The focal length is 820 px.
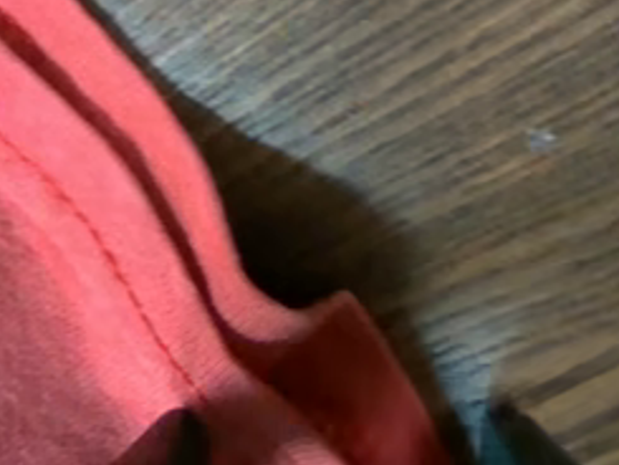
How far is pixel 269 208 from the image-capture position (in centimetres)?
9.7

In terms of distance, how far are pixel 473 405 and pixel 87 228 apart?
0.162 ft

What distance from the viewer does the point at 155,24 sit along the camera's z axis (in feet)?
0.306

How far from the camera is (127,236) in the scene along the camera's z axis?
94mm

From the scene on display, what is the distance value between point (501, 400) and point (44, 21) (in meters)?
0.068

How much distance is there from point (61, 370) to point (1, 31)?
0.040 meters

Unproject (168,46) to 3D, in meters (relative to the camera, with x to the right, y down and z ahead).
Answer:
(-0.016, -0.021, 0.094)

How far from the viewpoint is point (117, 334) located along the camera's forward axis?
0.099m

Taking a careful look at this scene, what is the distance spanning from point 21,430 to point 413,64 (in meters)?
0.064

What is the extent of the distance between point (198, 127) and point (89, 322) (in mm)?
26

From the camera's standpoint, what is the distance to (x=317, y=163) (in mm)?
93

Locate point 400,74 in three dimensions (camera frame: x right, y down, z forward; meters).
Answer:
(0.010, -0.017, 0.087)

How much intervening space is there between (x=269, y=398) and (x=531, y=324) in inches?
1.21

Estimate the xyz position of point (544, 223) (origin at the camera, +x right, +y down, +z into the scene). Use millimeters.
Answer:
(26, -1, 88)

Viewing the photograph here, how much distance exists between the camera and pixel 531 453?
0.264 feet

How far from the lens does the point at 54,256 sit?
98 millimetres

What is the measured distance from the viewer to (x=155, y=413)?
0.331 feet

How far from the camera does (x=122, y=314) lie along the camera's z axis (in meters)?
0.098
